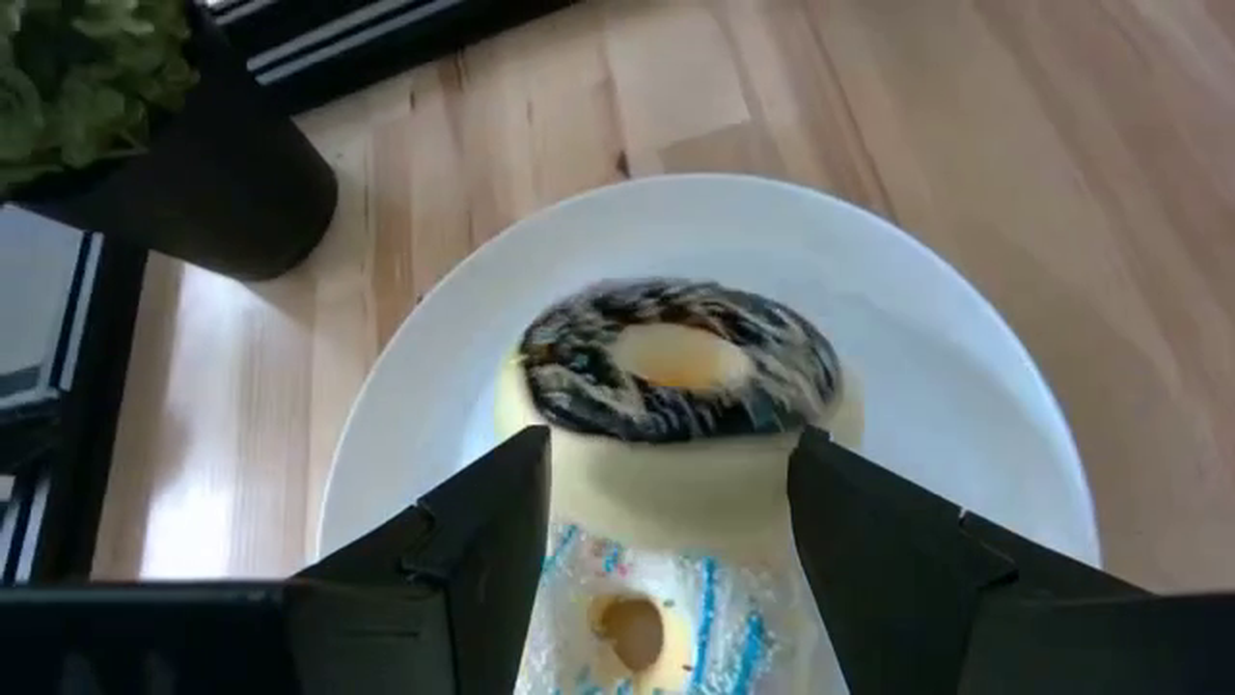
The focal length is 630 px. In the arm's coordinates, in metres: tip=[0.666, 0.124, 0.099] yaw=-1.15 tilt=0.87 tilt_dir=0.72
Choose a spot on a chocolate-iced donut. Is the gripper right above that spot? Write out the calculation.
Chocolate-iced donut: at (674, 363)
Spot straight below the gripper: (680, 462)
Offset right in the image ≈ -0.001 m
Offset up in the image ≈ 0.020 m
Image right, in the arm's axes = (cos(yaw), sin(yaw)) = (cos(-1.15), sin(-1.15)) = (0.408, -0.913)
Image up, in the arm's axes = (-sin(yaw), cos(yaw)) = (0.913, 0.408)
Move = offset right × image right + offset up × image up = -0.001 × (0.408, -0.913) + 0.020 × (0.913, 0.408) = (0.018, 0.009) m
Target = tip + move = (0.666, 0.124) + (0.018, 0.009) = (0.684, 0.133) m
Distance to move = √(0.018² + 0.009²) = 0.02012 m
Lined up (within 0.02 m)? 0.02012 ≥ 0.02, so no
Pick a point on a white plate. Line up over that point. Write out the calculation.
White plate: at (965, 387)
Spot straight below the gripper: (680, 462)
Offset right in the image ≈ 0.059 m
Offset up in the image ≈ 0.029 m
Image right, in the arm's axes = (cos(yaw), sin(yaw)) = (cos(-1.15), sin(-1.15)) = (0.408, -0.913)
Image up, in the arm's axes = (-sin(yaw), cos(yaw)) = (0.913, 0.408)
Move = offset right × image right + offset up × image up = 0.059 × (0.408, -0.913) + 0.029 × (0.913, 0.408) = (0.051, -0.042) m
Target = tip + move = (0.666, 0.124) + (0.051, -0.042) = (0.717, 0.082) m
Distance to move = √(0.051² + (-0.042)²) = 0.066 m
Lined up before moving (within 0.02 m)? 0.066 ≥ 0.02, so no
